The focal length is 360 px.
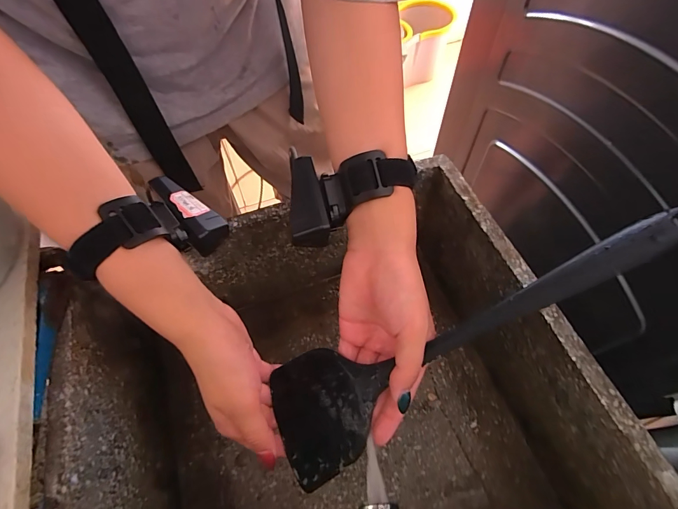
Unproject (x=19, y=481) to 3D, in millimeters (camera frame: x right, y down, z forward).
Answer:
(-239, 171, 262)

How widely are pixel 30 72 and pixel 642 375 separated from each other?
0.647 meters

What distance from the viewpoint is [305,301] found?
582mm

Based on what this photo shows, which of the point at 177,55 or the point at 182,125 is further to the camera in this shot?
the point at 182,125

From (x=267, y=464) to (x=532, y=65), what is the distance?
2.445 feet

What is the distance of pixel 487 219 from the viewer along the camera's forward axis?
0.406 m

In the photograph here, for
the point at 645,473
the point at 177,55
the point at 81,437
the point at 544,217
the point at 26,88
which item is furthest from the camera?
the point at 544,217

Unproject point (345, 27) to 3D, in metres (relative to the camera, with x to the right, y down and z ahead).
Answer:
(0.004, -0.165, 0.264)

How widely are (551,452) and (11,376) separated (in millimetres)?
552

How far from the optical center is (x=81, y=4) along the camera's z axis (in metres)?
0.275

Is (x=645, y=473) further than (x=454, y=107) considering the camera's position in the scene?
No

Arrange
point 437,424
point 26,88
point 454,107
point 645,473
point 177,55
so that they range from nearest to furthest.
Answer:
point 26,88
point 645,473
point 177,55
point 437,424
point 454,107

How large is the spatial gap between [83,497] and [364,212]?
335mm

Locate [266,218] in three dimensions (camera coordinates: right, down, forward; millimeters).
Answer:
(-86, -42, 425)

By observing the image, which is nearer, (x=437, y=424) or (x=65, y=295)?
(x=65, y=295)

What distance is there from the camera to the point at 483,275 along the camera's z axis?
1.439ft

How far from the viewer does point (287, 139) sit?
481 mm

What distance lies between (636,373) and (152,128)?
611 millimetres

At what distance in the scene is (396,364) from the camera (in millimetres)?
247

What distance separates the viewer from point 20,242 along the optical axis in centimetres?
35.9

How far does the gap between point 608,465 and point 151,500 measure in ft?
1.519

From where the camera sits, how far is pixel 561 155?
0.470 m

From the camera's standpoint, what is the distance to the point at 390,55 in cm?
27.2
